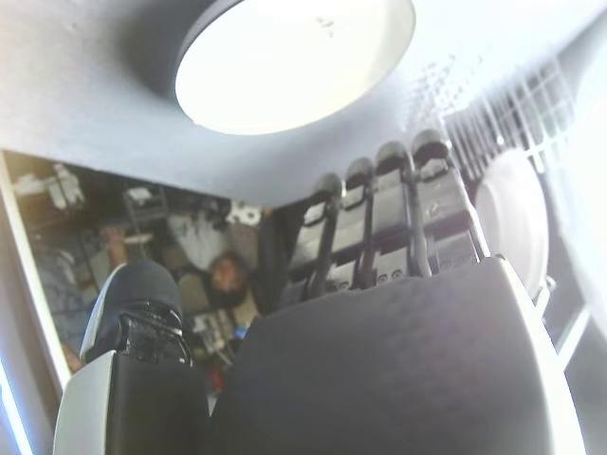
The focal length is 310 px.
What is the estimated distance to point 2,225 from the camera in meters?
0.458

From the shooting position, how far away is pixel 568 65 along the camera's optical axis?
478 millimetres

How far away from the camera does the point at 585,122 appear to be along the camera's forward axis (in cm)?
49.2

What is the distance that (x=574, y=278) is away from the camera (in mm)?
628

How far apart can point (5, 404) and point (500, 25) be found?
76.9 centimetres

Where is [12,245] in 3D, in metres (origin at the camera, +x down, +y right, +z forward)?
(0.005, -0.474, 0.464)

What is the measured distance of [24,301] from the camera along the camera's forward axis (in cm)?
46.0

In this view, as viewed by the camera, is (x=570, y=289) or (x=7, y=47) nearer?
(x=7, y=47)

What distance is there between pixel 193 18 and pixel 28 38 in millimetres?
91

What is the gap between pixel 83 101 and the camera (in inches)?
9.27

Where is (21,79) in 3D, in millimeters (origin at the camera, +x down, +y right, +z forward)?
(-105, -194, 193)

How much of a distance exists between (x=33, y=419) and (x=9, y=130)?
1.383 feet

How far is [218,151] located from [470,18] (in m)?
0.318

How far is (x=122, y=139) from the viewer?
30.7 centimetres

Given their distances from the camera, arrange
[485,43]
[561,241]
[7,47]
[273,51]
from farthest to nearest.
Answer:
[561,241]
[485,43]
[273,51]
[7,47]

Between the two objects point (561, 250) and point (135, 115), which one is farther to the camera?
point (561, 250)

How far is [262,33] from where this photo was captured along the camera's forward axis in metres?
0.230

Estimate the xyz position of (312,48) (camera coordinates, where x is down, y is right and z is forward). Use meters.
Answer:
(-0.165, -0.010, 0.267)

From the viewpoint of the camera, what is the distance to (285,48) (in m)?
0.256

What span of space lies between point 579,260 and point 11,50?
32.06 inches

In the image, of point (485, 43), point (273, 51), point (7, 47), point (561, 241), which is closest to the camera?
point (7, 47)

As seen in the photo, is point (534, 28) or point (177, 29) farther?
point (534, 28)

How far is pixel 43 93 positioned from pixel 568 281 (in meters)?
0.849
